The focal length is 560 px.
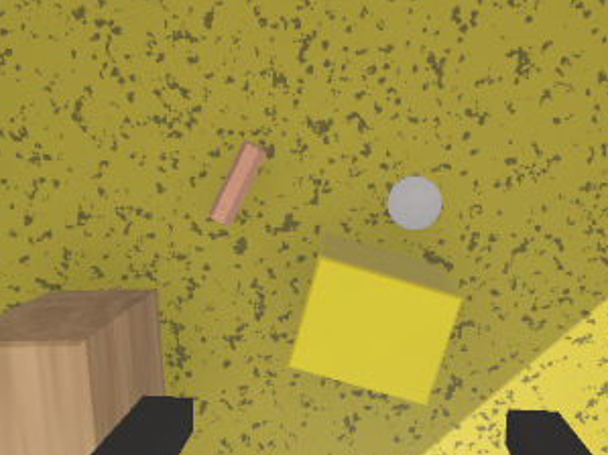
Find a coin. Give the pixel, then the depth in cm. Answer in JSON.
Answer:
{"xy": [413, 202], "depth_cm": 21.5}

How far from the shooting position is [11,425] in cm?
17.3

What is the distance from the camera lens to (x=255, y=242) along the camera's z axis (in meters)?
0.23

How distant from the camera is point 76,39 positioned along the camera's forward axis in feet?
0.72

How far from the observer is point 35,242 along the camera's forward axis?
232 millimetres

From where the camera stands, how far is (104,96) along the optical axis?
0.22 m

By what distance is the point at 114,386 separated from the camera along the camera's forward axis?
0.614ft

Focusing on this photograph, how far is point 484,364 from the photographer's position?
224 millimetres

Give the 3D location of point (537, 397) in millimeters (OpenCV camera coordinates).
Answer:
(96, 70, 224)

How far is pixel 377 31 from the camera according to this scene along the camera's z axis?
210 mm

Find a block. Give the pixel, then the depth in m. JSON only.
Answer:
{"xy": [375, 319], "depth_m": 0.175}
